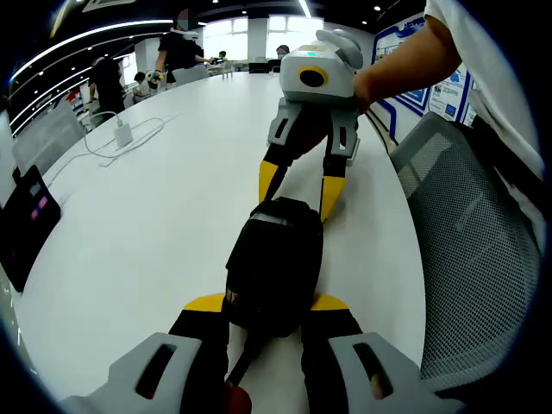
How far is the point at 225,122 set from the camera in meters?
0.388

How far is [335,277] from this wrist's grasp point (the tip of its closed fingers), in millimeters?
70

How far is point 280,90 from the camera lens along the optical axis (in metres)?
0.707

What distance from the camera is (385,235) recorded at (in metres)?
0.189

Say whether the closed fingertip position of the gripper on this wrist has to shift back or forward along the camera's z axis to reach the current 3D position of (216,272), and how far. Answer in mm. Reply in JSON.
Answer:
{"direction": "forward", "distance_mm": 38}

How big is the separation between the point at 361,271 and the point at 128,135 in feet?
1.737

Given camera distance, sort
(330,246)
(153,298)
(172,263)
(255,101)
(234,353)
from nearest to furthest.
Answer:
(234,353)
(153,298)
(172,263)
(330,246)
(255,101)

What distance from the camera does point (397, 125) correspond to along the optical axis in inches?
85.75

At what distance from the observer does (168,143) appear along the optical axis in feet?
1.051

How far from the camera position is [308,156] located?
0.965 ft

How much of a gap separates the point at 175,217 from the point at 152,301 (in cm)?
10.0

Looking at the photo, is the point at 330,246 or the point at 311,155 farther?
the point at 311,155

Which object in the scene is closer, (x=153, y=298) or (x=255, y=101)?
(x=153, y=298)

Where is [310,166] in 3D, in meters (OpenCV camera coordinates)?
(0.060, -0.068, 0.274)

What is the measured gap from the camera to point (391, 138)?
7.967ft

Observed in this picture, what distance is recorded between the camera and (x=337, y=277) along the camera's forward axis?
6.12 inches

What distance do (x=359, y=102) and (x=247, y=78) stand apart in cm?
114.9

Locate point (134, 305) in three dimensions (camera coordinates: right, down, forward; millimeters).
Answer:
(-130, 91, 118)

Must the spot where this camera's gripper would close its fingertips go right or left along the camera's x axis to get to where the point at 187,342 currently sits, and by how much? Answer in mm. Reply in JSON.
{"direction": "left", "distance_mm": 37}

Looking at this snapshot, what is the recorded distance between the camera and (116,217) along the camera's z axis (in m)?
0.185

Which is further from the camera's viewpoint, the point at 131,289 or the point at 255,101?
the point at 255,101

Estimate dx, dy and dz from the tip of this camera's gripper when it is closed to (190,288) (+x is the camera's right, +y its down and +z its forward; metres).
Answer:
(-0.076, 0.012, 0.025)

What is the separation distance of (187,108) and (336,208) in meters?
0.573

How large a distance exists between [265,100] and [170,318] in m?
0.633

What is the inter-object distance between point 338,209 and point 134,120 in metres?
0.729

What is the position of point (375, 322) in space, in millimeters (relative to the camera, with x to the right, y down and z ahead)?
(95, 102, 123)

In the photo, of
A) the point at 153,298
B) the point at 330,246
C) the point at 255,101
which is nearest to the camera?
the point at 153,298
